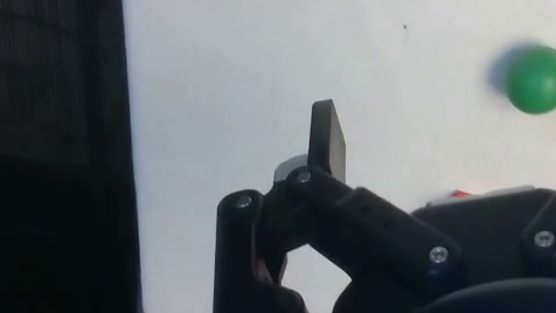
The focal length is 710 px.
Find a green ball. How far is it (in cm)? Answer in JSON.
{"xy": [540, 76], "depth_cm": 45.0}
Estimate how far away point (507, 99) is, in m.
0.503
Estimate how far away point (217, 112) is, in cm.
51.8
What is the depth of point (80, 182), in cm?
160.1
